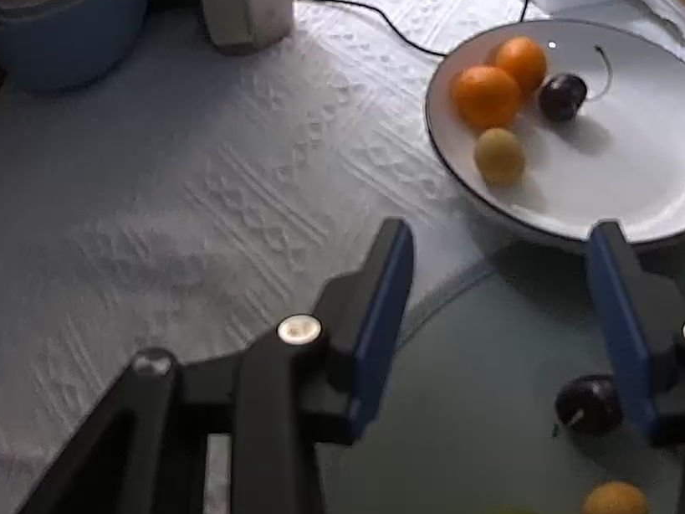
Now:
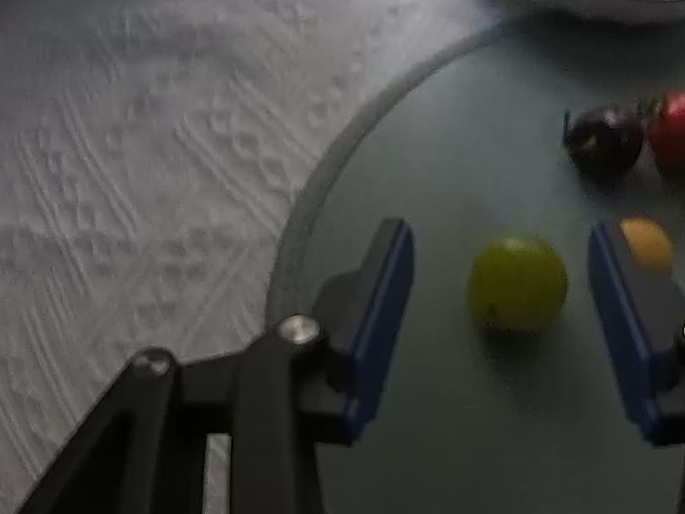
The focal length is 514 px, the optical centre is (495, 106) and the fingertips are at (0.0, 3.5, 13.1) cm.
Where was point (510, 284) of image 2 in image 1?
out of view
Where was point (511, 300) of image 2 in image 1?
out of view
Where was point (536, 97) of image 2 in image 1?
[528, 349]
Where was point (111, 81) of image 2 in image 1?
[109, 311]
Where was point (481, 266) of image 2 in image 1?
out of view
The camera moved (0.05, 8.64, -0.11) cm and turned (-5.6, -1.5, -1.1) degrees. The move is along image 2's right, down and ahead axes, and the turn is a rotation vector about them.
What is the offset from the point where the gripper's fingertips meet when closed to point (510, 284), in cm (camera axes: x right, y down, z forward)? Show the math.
Match in image 1: out of view, so can't triangulate
Depth by eye ~ 13.3 cm
Right of the camera ~ 0.4 cm
Down from the camera ~ 4.8 cm
Offset = (right, down, depth) - fingertips = (0.4, 4.8, 13.3) - (0.0, 3.5, 13.1) = (0.4, 1.3, 0.2) cm
Between the fingers? maybe
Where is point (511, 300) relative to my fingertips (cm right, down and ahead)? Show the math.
Match in image 1: out of view, so can't triangulate
Depth by eye ~ 13.3 cm
Right of the camera ~ 0.4 cm
Down from the camera ~ 5.3 cm
Offset = (right, down, depth) - fingertips = (0.4, 5.3, 13.3) - (0.0, 3.5, 13.1) = (0.4, 1.8, 0.2) cm
Between the fingers? maybe
